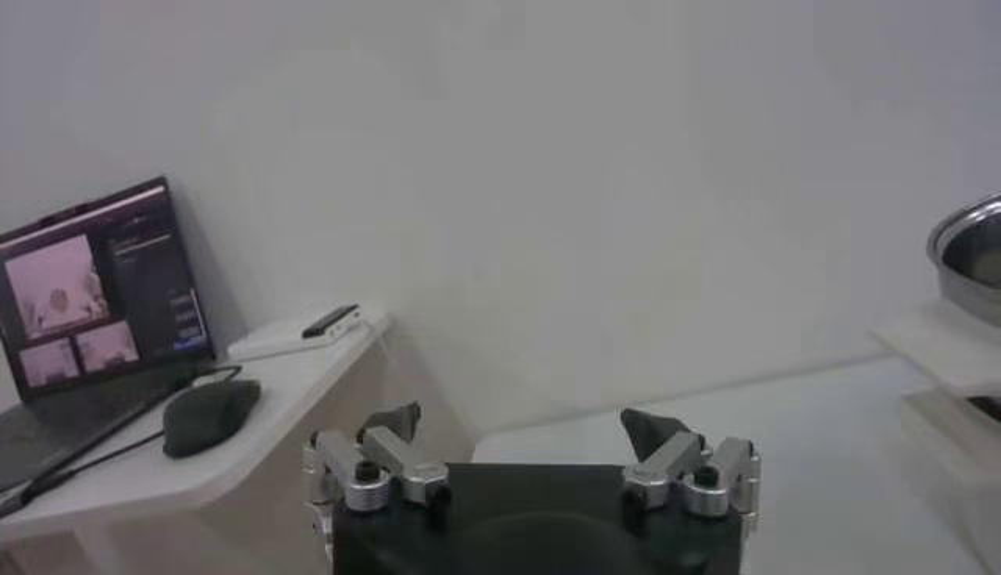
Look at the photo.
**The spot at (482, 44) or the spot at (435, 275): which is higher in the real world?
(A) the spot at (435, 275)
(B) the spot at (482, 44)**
B

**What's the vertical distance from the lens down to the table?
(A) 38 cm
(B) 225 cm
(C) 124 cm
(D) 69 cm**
A

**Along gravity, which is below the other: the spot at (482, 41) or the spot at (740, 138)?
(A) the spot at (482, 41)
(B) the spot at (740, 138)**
B

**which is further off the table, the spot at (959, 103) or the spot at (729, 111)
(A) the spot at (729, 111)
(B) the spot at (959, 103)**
A

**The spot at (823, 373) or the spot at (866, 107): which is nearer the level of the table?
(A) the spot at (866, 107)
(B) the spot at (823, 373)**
B

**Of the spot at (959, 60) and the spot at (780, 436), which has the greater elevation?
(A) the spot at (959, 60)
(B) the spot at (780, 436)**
A

